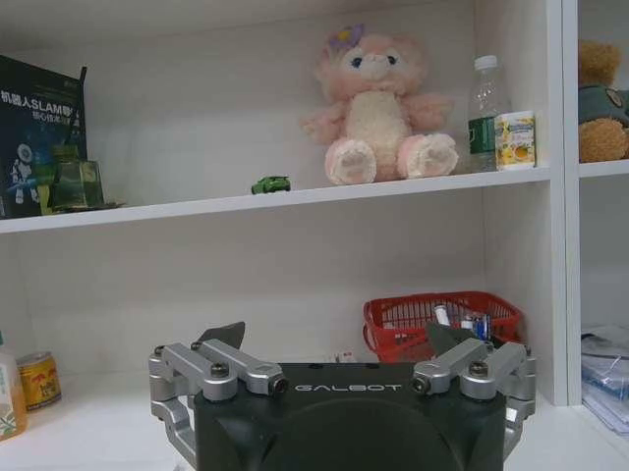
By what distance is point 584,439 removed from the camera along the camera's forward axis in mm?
486

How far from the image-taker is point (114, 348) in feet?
2.707

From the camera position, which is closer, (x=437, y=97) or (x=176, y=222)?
(x=437, y=97)

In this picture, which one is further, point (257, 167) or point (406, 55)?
point (257, 167)

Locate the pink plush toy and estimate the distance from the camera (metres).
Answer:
(378, 93), 0.619 metres

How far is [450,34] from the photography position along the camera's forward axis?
715 millimetres

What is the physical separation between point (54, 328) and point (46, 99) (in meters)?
0.472

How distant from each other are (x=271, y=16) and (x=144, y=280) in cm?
57.5

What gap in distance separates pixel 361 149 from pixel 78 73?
612 millimetres

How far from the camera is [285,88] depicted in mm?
740

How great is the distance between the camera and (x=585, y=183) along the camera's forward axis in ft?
2.440

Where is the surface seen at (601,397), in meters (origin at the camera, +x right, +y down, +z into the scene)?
(0.405, 0.223, 0.542)

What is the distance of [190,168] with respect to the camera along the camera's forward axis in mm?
768

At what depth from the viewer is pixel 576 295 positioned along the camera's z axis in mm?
533

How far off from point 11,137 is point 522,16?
31.60 inches

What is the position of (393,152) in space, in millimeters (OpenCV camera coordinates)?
(120, -138, 600)

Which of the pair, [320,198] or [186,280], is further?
[186,280]

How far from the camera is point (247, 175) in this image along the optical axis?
2.509ft

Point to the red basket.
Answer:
(442,318)
